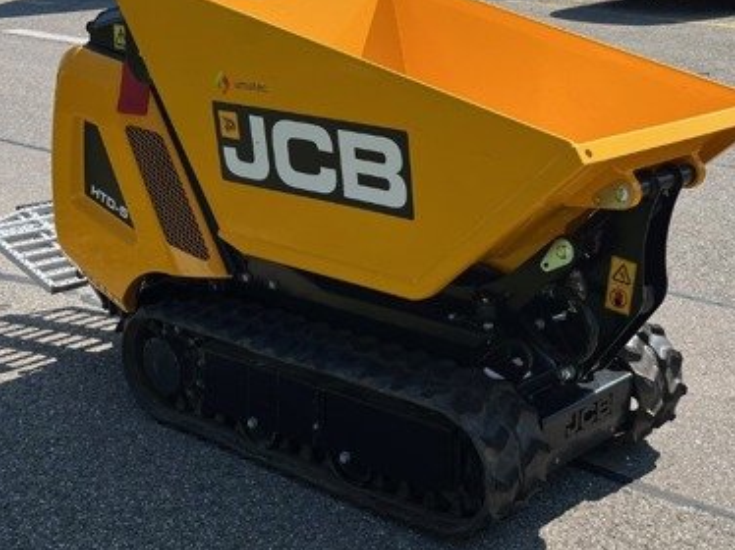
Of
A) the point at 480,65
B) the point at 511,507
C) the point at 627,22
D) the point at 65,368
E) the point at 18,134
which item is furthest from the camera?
the point at 627,22

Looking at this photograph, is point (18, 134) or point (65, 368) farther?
point (18, 134)

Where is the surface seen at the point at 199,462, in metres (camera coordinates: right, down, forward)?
(-0.53, 0.60, 4.20)

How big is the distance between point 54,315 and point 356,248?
8.03ft

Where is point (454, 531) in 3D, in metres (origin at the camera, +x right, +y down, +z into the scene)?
(0.25, 0.72, 3.60)

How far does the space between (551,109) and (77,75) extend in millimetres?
1662

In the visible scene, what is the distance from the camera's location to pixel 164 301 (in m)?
4.44

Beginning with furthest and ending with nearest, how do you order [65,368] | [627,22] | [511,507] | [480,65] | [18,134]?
1. [627,22]
2. [18,134]
3. [65,368]
4. [480,65]
5. [511,507]

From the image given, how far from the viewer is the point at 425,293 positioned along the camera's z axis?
3.38 meters

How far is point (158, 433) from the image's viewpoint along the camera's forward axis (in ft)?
14.5

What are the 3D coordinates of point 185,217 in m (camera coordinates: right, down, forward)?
(-0.56, -0.18, 4.15)

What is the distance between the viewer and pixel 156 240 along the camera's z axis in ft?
14.1

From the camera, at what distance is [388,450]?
3.78m

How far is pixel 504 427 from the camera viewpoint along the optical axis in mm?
3479

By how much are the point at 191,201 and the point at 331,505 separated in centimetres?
103

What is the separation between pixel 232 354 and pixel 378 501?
2.27 ft

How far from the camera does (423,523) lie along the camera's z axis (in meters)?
3.67

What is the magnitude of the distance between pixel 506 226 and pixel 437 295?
56cm

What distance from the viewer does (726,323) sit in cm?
529

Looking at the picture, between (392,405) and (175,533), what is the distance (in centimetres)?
73

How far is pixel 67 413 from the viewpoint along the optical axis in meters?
4.62

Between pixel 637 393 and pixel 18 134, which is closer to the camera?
pixel 637 393
